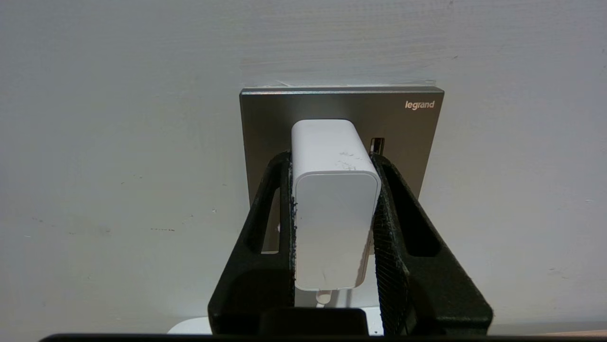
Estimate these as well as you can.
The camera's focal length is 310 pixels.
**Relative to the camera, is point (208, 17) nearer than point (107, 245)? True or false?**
true

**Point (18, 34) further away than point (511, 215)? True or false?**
false

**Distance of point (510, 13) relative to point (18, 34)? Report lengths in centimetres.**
20.0 centimeters

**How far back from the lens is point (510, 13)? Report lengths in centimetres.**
12.7 centimeters

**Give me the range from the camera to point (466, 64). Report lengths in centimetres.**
13.6 centimeters

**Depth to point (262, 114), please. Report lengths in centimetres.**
13.5 centimeters

